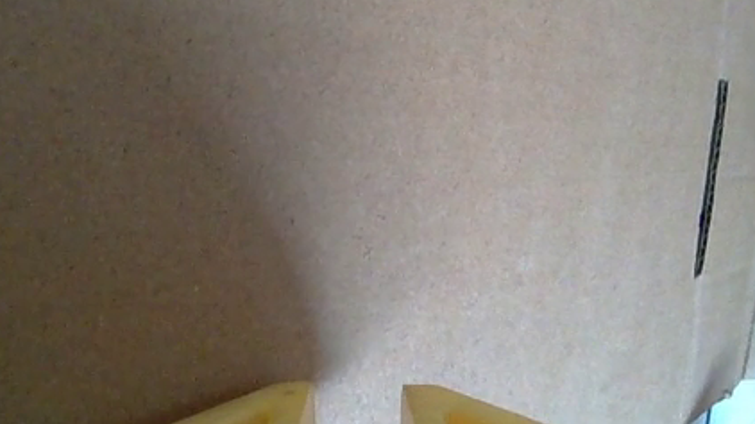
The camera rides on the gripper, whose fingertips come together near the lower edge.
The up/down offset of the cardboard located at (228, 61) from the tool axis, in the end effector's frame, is 0.045 m up.
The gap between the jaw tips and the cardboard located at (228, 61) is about 0.049 m.
